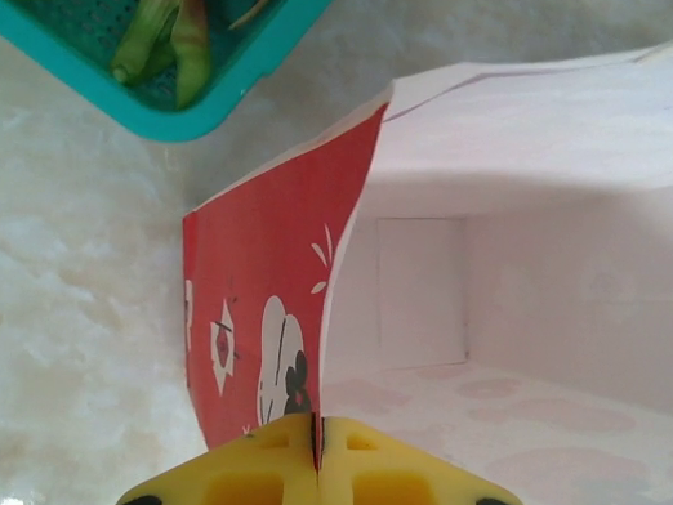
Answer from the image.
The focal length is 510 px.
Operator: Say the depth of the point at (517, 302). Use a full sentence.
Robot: The estimated depth of the point at (517, 302) from the camera is 34.2cm.
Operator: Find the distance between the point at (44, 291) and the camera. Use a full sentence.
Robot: The camera is separated from the point at (44, 291) by 30.9cm.
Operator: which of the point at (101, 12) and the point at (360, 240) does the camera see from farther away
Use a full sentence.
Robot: Comparing the point at (360, 240) and the point at (101, 12), the more distant object is the point at (360, 240).
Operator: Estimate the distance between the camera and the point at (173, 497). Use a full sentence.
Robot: The point at (173, 497) lies at roughly 6.3cm from the camera.
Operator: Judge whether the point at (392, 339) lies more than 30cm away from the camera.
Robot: yes
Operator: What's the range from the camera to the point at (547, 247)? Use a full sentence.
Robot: From the look of it, the point at (547, 247) is 32.0cm from the camera.
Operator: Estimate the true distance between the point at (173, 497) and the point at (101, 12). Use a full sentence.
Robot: In the real scene, the point at (173, 497) and the point at (101, 12) are separated by 31.9cm, point to point.
